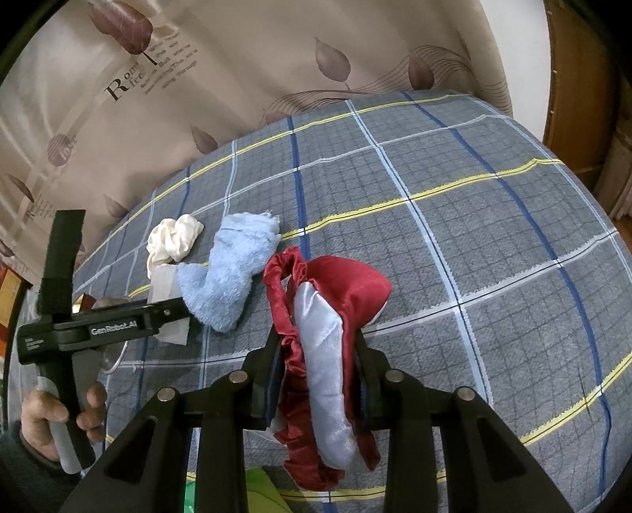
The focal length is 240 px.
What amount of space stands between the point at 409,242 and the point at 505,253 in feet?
0.267

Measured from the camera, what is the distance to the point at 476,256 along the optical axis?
0.155m

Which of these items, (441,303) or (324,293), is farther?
(441,303)

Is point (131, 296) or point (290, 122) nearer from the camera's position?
point (131, 296)

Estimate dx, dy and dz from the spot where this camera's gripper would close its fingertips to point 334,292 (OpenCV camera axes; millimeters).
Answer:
(8, -26, -20)

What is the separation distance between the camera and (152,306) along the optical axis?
0.150 m

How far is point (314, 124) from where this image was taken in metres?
0.340

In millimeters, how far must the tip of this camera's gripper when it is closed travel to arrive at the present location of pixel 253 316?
86

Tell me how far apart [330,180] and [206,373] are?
23.1cm

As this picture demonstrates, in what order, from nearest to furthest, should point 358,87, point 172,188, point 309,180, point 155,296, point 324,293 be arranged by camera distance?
1. point 324,293
2. point 155,296
3. point 309,180
4. point 358,87
5. point 172,188

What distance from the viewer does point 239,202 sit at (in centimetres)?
29.8

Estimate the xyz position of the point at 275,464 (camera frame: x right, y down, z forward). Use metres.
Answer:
(-0.026, 0.133, 0.123)

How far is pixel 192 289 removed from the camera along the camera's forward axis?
17.9 cm

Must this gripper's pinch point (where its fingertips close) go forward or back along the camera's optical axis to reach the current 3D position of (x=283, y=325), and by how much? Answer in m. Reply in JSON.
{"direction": "back", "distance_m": 0.028}

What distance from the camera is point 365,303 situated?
0.112 meters

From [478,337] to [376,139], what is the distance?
26.0 cm

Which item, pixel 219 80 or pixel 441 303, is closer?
pixel 441 303

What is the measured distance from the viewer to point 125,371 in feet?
0.711

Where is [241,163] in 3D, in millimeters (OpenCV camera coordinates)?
(-118, -167, 352)

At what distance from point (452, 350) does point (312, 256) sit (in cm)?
13.5

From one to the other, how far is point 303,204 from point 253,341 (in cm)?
14.7

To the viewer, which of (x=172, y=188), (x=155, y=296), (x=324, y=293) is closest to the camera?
(x=324, y=293)

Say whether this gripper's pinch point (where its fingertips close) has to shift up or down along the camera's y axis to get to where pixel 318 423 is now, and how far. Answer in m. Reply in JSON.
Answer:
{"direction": "down", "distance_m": 0.020}

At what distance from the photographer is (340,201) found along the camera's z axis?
234mm

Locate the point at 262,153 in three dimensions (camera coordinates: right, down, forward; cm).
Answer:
(-8.1, -17.8, 34.4)

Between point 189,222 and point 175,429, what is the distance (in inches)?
10.94

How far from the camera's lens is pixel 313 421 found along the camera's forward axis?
0.253 ft
